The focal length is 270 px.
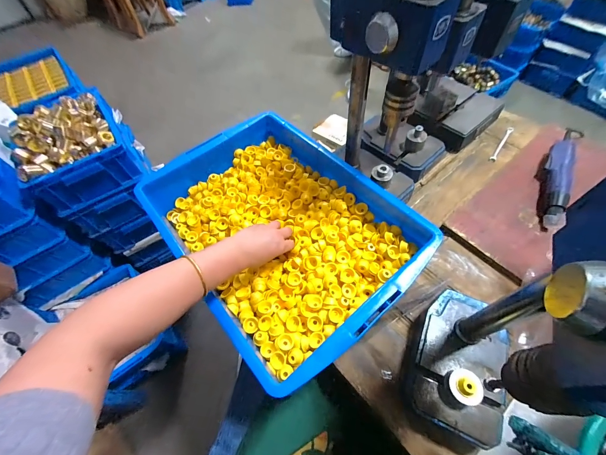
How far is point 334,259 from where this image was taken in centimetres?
48.5

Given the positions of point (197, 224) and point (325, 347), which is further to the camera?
point (197, 224)

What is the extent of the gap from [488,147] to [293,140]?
487 millimetres

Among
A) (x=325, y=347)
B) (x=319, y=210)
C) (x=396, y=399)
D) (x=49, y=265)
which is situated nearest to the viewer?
(x=325, y=347)

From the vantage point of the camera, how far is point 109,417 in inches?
33.88

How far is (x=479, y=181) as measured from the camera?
0.621 m

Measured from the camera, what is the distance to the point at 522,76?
5.339 ft

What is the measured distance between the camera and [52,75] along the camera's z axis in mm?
1296

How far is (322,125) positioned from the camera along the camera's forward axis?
1.387 m

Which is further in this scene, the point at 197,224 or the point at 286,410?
the point at 197,224

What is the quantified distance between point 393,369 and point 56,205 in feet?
3.024

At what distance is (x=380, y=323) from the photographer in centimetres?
48.1

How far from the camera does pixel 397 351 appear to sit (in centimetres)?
45.1

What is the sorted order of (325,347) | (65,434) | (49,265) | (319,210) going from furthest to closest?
(49,265) → (319,210) → (325,347) → (65,434)

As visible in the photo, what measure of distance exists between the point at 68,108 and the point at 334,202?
2.696 ft

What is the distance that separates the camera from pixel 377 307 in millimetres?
383

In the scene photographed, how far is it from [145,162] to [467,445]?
45.75 inches

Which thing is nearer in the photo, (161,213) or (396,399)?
(396,399)

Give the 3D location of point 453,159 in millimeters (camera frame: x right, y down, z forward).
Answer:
(372, -169, 668)

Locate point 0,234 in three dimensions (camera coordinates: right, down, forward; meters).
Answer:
(-0.773, 0.018, 0.690)

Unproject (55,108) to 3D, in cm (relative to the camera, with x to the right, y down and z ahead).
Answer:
(-71.0, -34.3, 77.7)

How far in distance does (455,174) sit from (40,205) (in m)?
1.064

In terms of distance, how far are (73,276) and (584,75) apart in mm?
2455
